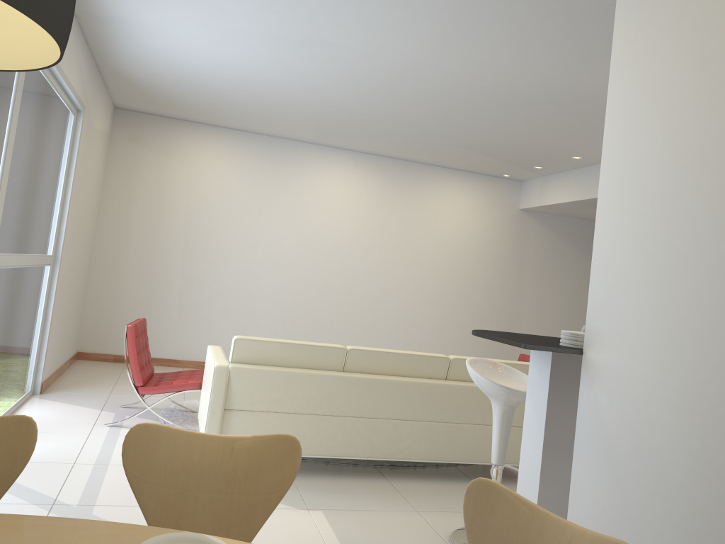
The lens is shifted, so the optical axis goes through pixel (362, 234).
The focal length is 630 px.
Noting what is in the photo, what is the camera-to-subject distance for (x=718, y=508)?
74.1 inches

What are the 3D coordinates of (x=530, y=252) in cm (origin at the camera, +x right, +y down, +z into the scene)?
(257, 27, 956)

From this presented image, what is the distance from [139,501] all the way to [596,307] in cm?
183

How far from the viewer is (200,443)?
6.18ft

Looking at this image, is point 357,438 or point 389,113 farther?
point 389,113

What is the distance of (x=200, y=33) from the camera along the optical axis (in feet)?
16.5

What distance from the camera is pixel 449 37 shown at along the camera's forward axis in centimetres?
451

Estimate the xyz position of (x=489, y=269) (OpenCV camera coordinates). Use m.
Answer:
(1.90, 0.52, 9.36)

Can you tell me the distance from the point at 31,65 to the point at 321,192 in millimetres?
7495

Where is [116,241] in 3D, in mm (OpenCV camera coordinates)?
(-3109, 87, 7919)

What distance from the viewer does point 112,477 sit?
12.7 feet

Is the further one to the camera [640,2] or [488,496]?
[640,2]

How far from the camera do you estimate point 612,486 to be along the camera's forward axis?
2326mm

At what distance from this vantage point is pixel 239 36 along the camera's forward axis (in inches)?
196

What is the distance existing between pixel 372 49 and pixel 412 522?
339cm

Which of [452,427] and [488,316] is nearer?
[452,427]

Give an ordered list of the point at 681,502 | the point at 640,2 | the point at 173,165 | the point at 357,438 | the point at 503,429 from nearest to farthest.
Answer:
1. the point at 681,502
2. the point at 640,2
3. the point at 503,429
4. the point at 357,438
5. the point at 173,165

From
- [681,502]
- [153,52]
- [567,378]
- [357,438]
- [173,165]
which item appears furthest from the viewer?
[173,165]

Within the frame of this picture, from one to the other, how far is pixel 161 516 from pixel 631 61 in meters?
2.38

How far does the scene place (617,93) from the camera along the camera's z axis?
2.62m

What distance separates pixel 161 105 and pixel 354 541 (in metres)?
5.81

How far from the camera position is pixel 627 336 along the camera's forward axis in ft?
7.74

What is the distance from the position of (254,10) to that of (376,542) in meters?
3.52
